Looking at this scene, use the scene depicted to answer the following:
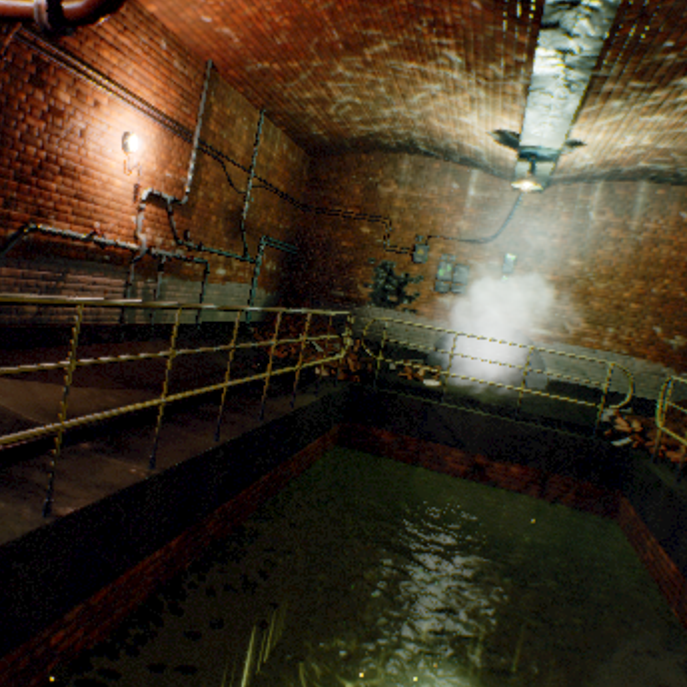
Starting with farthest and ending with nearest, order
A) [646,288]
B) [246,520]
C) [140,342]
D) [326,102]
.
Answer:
[646,288]
[326,102]
[140,342]
[246,520]

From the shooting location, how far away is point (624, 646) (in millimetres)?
9228

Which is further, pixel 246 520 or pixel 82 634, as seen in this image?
pixel 246 520

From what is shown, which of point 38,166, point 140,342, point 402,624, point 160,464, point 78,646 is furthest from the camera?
point 402,624

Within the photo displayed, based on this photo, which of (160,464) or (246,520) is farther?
(246,520)

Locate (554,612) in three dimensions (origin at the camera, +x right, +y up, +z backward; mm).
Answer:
(3463, -4527, -11422)

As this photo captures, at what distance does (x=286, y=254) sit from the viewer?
1404 cm

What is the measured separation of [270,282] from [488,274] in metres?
4.51

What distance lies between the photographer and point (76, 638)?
427cm

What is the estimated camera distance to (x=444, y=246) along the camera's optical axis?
13780mm

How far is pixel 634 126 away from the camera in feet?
30.7

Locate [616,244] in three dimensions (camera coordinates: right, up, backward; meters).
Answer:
(5.19, 1.94, -13.11)

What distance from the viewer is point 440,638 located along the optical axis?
38.8 feet

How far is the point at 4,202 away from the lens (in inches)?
222

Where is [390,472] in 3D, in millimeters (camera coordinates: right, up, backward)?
(773, -2340, -11918)

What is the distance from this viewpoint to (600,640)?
1048cm

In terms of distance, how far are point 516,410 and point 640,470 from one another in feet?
6.96

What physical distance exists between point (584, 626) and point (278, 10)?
10591mm

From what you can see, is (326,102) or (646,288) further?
(646,288)

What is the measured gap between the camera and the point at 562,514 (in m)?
11.3

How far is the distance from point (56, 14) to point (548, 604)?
1124 cm

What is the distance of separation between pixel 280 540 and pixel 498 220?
7927 millimetres

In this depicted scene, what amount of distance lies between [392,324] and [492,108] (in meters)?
5.74
